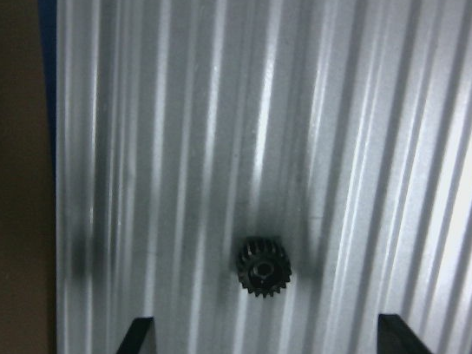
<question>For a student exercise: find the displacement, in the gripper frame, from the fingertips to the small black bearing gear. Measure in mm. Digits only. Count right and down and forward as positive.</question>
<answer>[-1, -27, 2]</answer>
